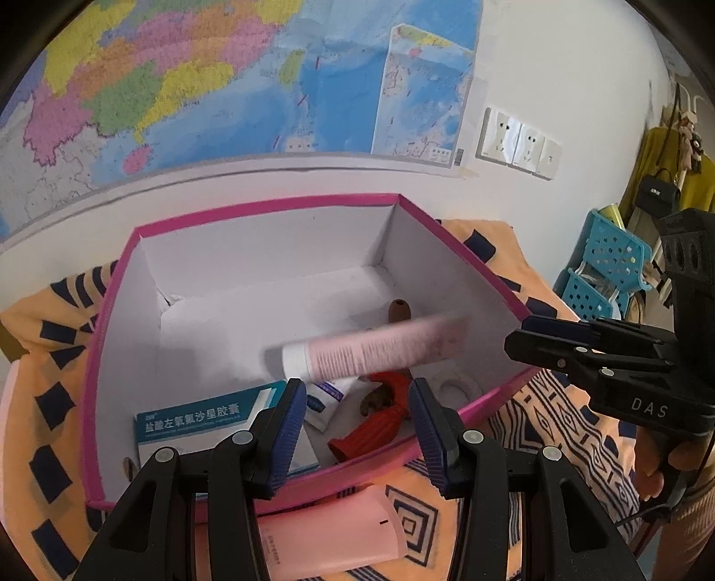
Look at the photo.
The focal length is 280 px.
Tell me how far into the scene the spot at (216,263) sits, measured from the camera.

25.8 cm.

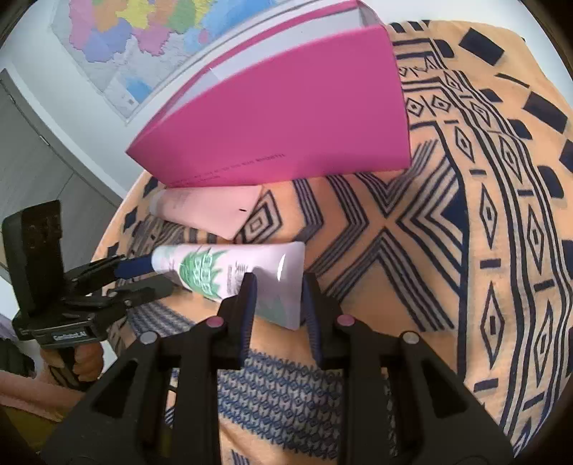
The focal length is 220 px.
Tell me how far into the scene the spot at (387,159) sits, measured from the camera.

13.8 cm.

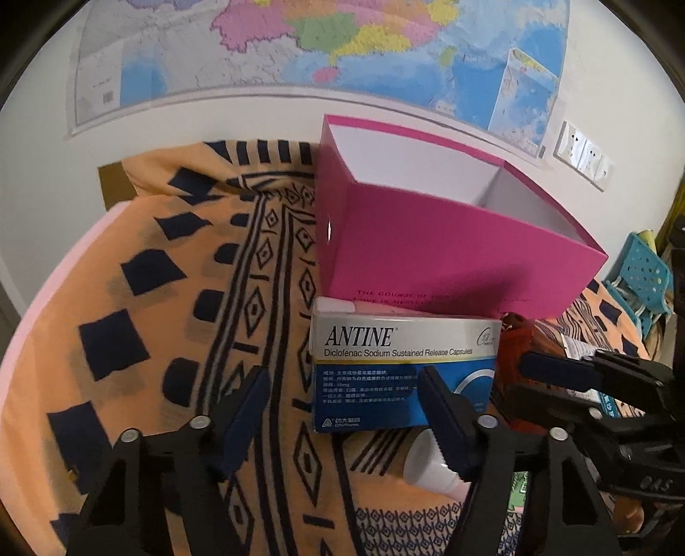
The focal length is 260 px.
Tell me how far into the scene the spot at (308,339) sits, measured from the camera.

17.5 cm.

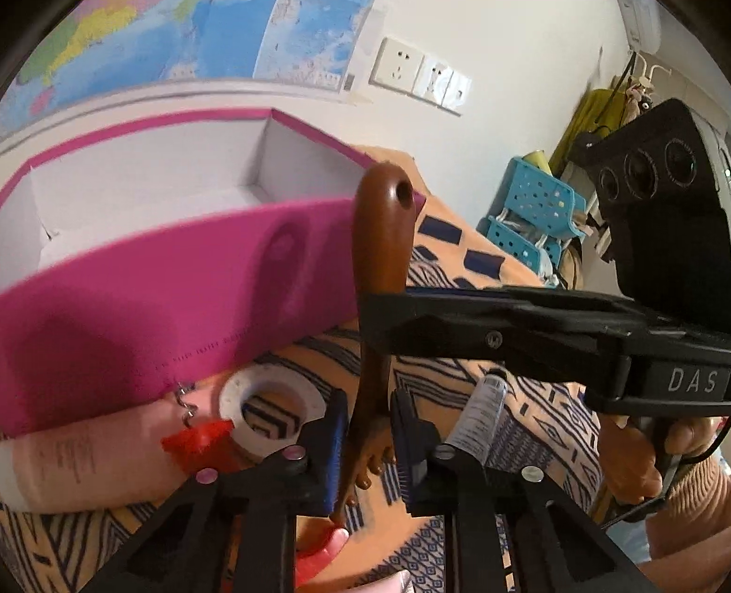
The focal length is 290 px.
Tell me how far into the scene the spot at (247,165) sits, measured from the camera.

30.1 cm.

